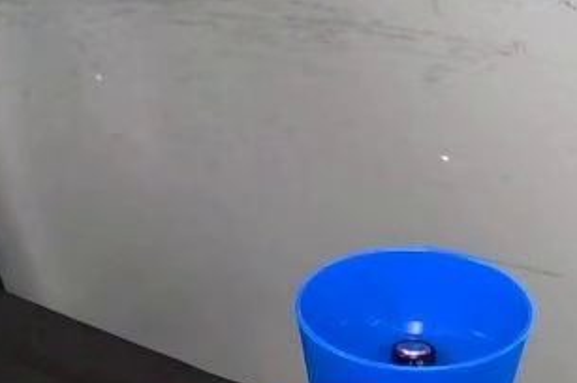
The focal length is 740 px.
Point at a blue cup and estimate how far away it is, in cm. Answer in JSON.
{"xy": [376, 310], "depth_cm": 22.7}
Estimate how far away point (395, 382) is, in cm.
18.0
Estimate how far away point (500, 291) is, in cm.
21.1
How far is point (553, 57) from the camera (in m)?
0.542
